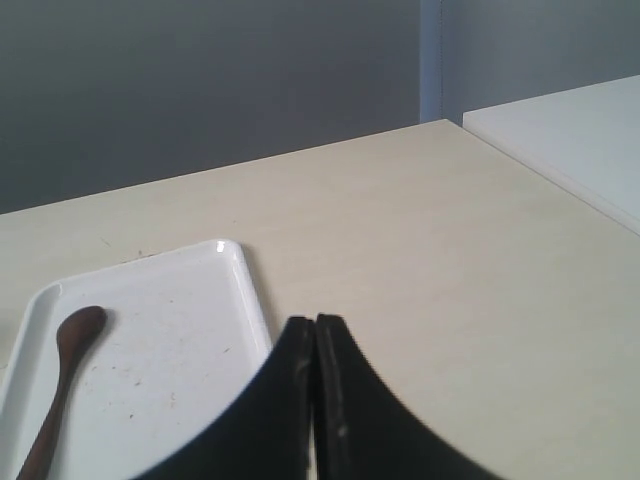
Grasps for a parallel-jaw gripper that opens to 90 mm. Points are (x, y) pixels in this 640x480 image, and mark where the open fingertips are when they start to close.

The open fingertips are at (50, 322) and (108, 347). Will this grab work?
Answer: Yes

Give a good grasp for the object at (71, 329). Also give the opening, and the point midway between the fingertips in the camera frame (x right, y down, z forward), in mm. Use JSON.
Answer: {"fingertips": [[52, 330], [104, 338]], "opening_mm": 54, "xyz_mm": [-200, 95, 414]}

